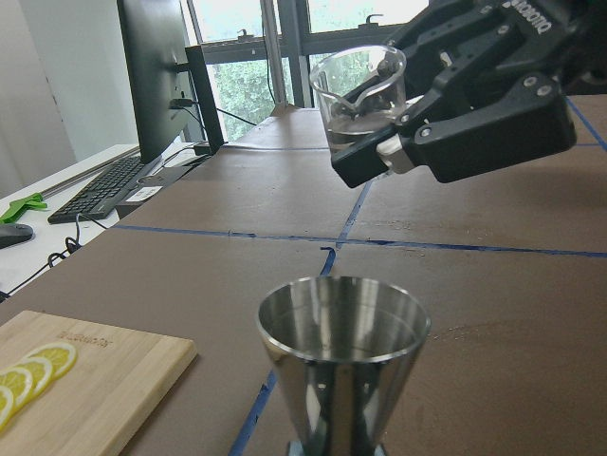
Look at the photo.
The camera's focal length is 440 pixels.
Query: How wide must the gripper open to fit around the cup located at <357, 83>? In inches, please. Reply in plain English.
Result: Close to 1.8 in.
Query: Which has the larger distance to the camera, the jigger or the cup located at <357, 83>? Reply in plain English.
Result: It would be the cup.
